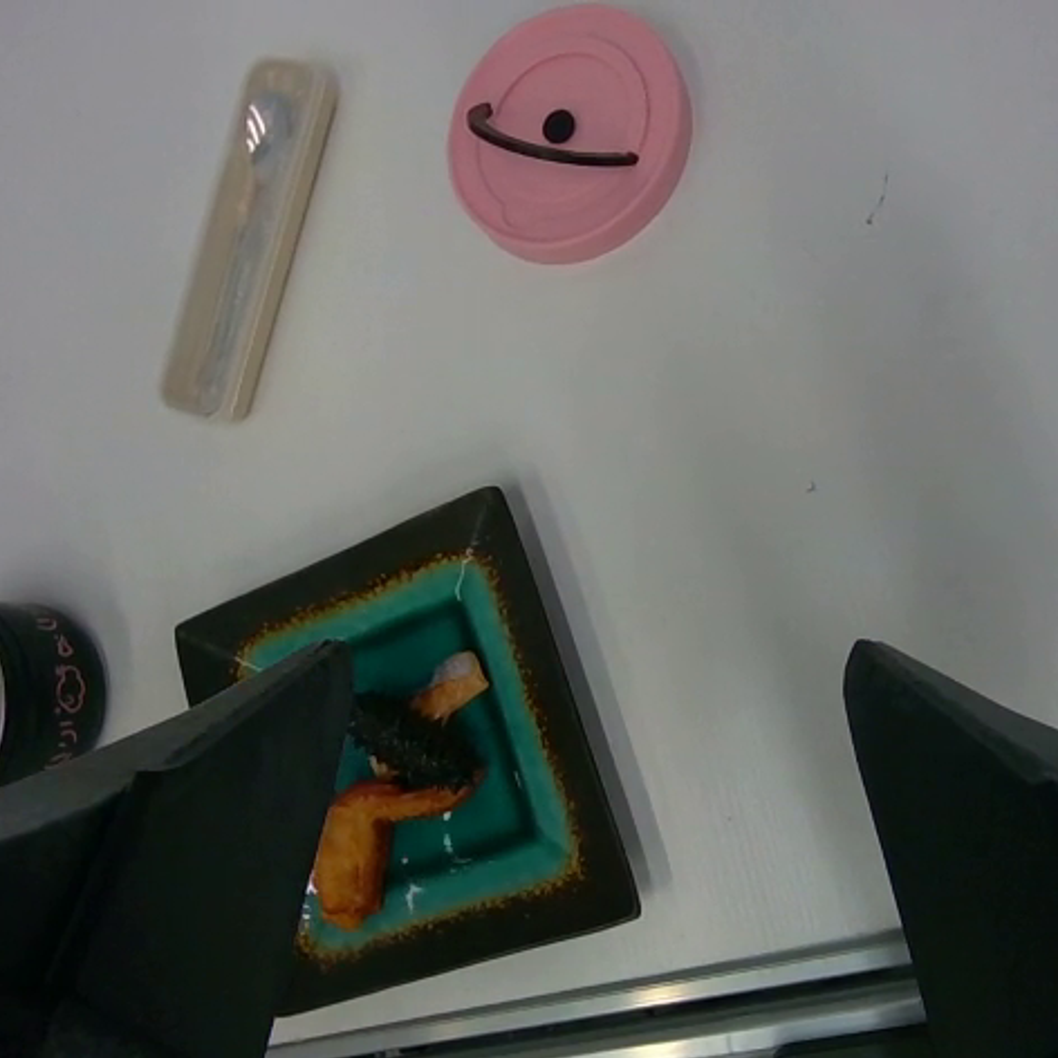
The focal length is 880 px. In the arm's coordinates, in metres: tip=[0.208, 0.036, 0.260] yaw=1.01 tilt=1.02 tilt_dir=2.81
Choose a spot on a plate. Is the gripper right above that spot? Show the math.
Plate: pixel (523, 868)
Spot straight below the gripper: (803, 646)
Gap right in the image ≈ -0.128 m
Gap up in the image ≈ -0.101 m
Image right, in the arm's axes = (cos(yaw), sin(yaw)) = (cos(1.01), sin(1.01)) = (0.532, 0.847)
Image up, in the arm's axes = (-sin(yaw), cos(yaw)) = (-0.847, 0.532)
Move = gap right × image right + gap up × image up = -0.128 × (0.532, 0.847) + (-0.101) × (-0.847, 0.532) = (0.017, -0.162) m
Target = tip + move = (0.208, 0.036) + (0.017, -0.162) = (0.225, -0.126) m
Length of the move = √(0.017² + (-0.162)²) = 0.163 m
Lined up (within 0.02 m)? 0.163 ≥ 0.02, so no
